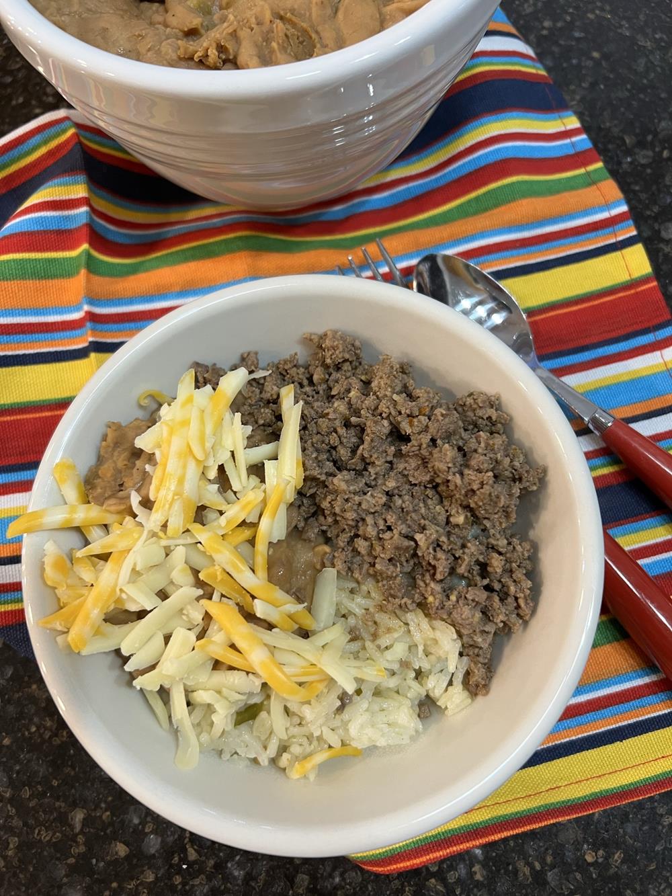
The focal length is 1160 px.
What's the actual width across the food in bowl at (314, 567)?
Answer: 4.8 inches
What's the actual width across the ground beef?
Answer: 2.3 inches
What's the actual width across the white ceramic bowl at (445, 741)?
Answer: 5.8 inches
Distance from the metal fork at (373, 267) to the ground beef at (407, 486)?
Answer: 3.4 inches
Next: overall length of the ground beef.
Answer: 3.9 inches
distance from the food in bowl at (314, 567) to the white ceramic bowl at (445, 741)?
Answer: 2.2 inches
